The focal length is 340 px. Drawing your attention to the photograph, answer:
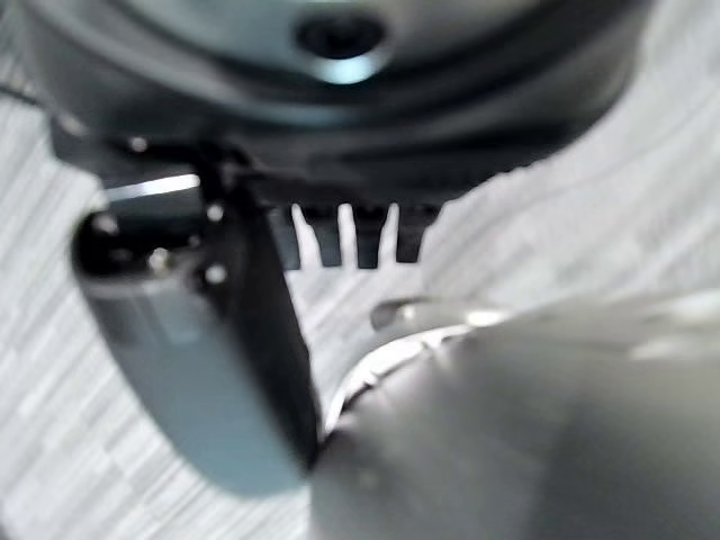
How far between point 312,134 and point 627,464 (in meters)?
0.097

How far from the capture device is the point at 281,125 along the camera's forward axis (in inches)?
1.87

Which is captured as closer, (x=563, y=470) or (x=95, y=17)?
(x=95, y=17)

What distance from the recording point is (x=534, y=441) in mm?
93

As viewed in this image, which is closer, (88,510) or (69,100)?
(69,100)

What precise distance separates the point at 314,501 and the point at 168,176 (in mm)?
93

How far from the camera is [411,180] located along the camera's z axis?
0.063 m

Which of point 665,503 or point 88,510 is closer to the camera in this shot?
point 665,503

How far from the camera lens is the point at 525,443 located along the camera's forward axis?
9.3 centimetres

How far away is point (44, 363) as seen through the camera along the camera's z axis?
72.5cm

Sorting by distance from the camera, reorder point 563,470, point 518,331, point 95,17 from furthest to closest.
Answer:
point 518,331 > point 563,470 > point 95,17

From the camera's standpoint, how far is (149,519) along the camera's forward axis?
696 millimetres

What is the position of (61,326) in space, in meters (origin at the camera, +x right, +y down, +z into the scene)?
(-0.618, 0.094, 0.704)

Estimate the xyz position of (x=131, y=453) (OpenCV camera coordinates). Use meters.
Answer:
(-0.466, 0.352, 0.693)

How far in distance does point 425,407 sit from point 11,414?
1.073 metres

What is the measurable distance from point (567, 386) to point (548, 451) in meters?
0.031

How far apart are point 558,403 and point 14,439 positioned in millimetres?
1132

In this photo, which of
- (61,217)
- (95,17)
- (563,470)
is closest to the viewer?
(95,17)

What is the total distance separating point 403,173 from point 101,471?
3.128ft

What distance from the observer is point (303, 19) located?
0.039 meters

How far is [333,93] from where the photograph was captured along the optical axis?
4.5 centimetres

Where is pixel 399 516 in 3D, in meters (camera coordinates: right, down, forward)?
(0.010, 0.059, 0.085)

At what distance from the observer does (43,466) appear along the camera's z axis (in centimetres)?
75.3
